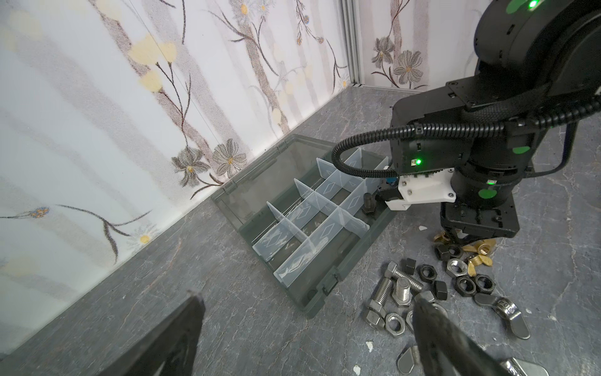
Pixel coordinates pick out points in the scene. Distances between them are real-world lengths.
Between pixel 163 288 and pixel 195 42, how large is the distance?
51.2cm

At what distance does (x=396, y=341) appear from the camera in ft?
0.873

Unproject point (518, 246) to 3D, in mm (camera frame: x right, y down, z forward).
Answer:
(304, 82, 301)

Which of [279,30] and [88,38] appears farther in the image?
[279,30]

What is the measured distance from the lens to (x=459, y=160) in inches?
7.66

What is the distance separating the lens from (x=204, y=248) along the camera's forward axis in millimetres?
454

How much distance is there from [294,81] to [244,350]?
0.690m

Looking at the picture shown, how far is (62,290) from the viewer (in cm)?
46.1

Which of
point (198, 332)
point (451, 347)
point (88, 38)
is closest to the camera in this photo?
point (451, 347)

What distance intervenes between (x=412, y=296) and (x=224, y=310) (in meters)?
0.297

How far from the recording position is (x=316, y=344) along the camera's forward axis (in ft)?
0.938

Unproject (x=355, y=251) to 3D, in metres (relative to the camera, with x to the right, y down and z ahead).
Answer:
(0.072, 0.093, 0.317)

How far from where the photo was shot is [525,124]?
158 millimetres

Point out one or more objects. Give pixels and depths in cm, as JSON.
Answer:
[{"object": "containers", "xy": [325, 232], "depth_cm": 36.0}]

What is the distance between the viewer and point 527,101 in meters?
0.153

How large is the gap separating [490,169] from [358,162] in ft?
0.913

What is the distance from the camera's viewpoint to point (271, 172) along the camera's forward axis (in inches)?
22.60

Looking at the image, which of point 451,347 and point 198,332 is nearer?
point 451,347
